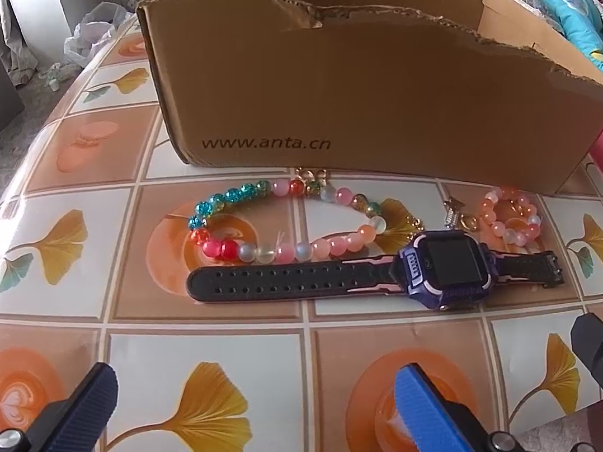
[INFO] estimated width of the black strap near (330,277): 1.8 centimeters.
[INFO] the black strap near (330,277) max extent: 10.4 centimeters.
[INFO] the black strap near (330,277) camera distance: 16.8 centimeters.
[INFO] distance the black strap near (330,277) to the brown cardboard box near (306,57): 11.0 centimeters.
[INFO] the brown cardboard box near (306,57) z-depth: 14.0 centimeters.
